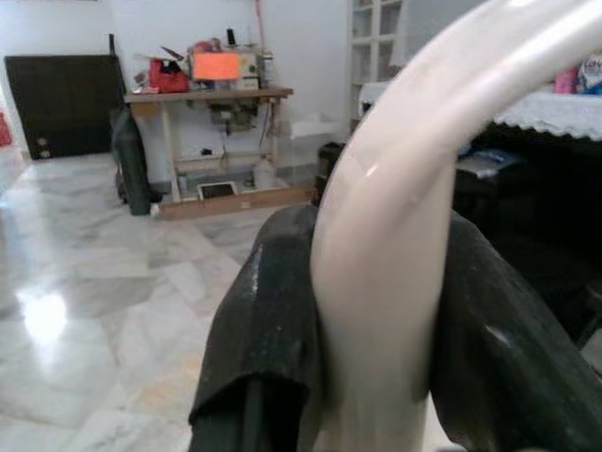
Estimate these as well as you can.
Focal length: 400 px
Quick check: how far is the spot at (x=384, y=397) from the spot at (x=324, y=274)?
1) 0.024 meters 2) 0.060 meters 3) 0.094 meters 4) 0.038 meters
1
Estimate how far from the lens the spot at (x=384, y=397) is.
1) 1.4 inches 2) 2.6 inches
2
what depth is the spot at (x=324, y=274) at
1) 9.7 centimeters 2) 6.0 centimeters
2
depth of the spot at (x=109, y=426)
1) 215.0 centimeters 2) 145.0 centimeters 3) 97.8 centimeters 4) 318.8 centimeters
3
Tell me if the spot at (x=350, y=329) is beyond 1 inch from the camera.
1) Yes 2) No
1
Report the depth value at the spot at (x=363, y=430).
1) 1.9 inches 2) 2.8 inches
2
